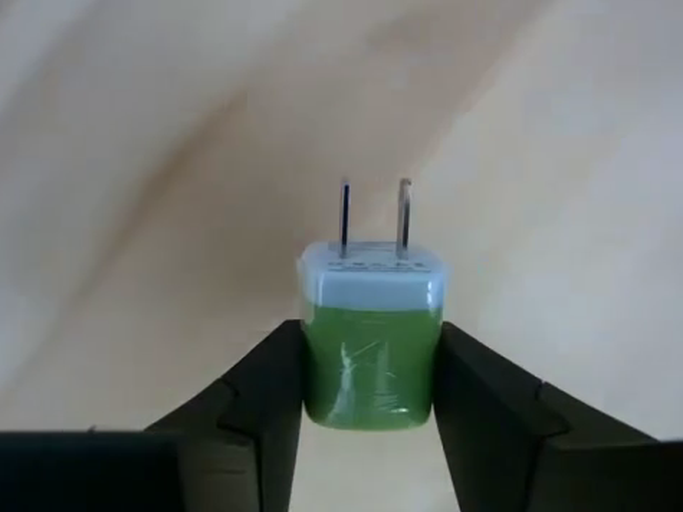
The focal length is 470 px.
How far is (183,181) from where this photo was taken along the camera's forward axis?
11.3 centimetres

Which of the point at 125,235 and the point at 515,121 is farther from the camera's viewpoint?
the point at 515,121

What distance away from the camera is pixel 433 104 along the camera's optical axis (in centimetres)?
12.8

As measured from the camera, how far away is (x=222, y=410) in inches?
2.49

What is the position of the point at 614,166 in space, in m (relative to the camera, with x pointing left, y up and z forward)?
(-0.087, 0.029, 0.151)

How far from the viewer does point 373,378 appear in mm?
94

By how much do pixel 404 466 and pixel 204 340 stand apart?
0.083 m

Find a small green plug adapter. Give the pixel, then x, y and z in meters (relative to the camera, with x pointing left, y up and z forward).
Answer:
(370, 335), at (-0.006, -0.016, 0.093)

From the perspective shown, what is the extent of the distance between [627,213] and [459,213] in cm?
6.3

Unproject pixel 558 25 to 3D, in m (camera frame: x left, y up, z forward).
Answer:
(-0.061, 0.065, 0.133)

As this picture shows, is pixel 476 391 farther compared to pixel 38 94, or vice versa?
pixel 38 94

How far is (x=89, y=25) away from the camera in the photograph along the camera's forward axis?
0.324 ft

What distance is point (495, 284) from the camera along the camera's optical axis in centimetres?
14.9

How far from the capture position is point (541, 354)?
16.3 cm

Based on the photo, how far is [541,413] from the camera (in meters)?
0.066

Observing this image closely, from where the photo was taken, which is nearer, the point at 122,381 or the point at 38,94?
the point at 38,94

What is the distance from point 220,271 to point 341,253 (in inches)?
1.46
